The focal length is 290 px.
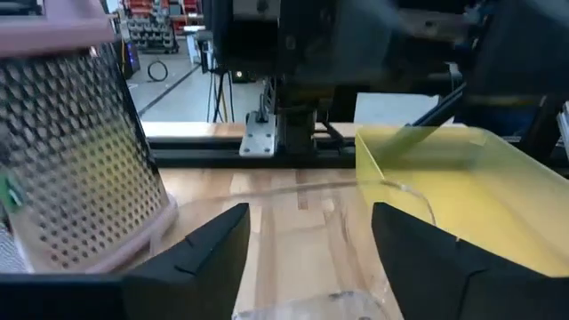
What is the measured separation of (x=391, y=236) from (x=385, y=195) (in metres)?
0.230

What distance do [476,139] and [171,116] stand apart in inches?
104.39

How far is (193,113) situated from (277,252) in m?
2.657

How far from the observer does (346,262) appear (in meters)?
0.272

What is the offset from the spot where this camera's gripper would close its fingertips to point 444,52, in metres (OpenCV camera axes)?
(0.066, -0.073, 0.030)

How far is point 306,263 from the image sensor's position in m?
0.270

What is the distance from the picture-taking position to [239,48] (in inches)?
5.55

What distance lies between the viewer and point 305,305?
23.2 cm

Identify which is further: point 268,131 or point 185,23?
point 185,23

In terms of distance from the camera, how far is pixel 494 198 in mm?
357

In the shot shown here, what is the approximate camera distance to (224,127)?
528mm

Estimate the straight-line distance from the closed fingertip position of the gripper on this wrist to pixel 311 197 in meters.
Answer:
0.253

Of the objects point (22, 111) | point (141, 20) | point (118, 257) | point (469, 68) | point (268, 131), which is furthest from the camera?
point (141, 20)

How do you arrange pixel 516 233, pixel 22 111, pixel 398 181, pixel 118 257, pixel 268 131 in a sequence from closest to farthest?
pixel 22 111
pixel 118 257
pixel 516 233
pixel 398 181
pixel 268 131

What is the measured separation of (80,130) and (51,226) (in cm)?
7.3

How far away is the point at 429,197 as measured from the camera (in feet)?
1.182

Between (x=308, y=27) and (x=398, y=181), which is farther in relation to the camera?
(x=398, y=181)

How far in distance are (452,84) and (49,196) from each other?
2.509 feet

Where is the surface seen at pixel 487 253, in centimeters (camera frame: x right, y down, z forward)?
(4.7, 2.2, 6.7)

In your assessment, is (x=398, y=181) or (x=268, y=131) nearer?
(x=398, y=181)

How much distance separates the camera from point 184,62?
14.096 ft

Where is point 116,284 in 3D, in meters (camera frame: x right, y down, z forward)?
(-0.021, 0.015, 0.035)

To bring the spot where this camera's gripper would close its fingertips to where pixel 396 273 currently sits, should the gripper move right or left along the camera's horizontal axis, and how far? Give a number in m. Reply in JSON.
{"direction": "right", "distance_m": 0.024}

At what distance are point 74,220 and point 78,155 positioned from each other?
5.1cm

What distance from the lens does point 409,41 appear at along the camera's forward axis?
137 millimetres

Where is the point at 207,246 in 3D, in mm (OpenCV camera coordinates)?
(-19, 20, 69)

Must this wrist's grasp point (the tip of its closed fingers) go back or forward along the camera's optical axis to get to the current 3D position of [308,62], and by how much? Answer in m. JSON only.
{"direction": "forward", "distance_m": 0.025}
